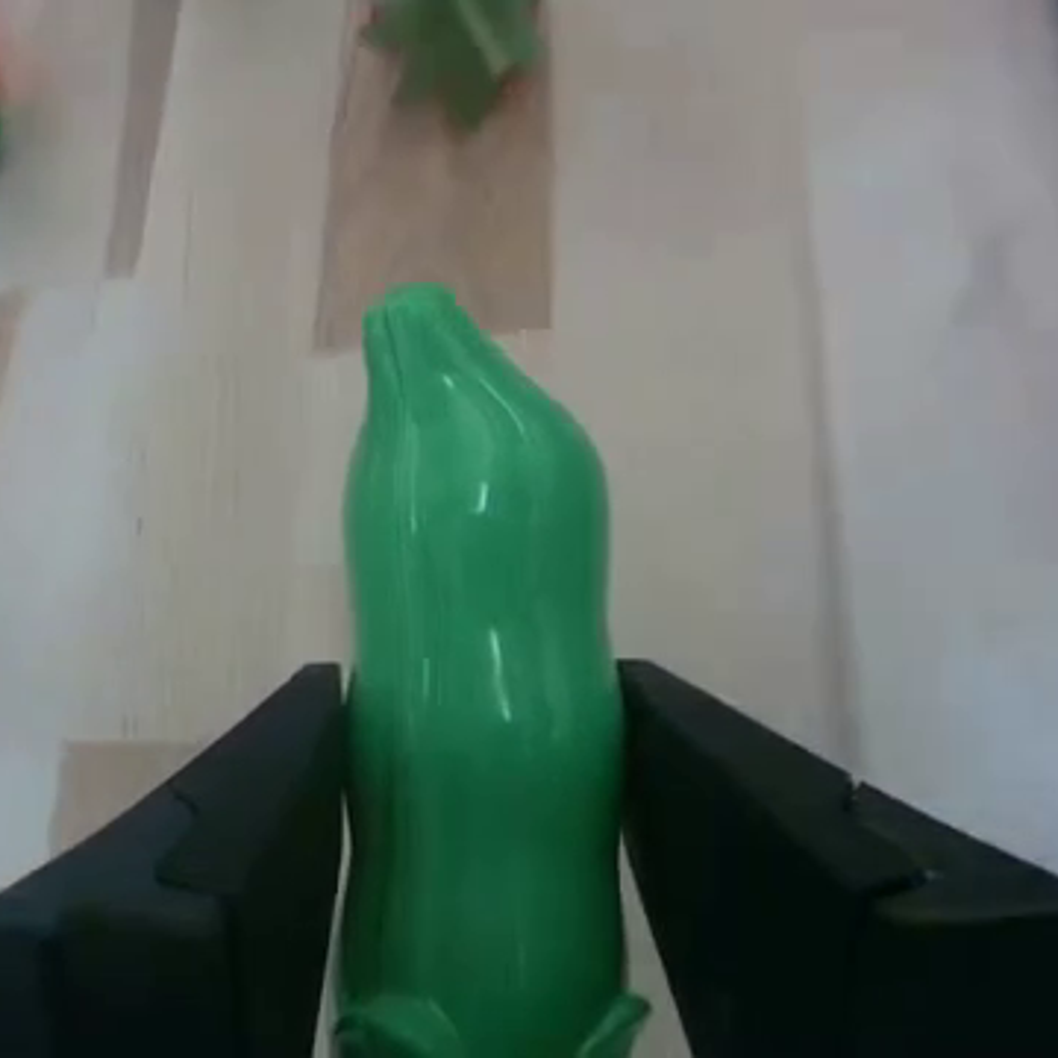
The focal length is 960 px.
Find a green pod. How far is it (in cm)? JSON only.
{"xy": [480, 930], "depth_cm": 8.7}
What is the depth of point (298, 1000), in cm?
7.9
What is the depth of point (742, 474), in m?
0.15
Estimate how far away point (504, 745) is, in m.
0.09
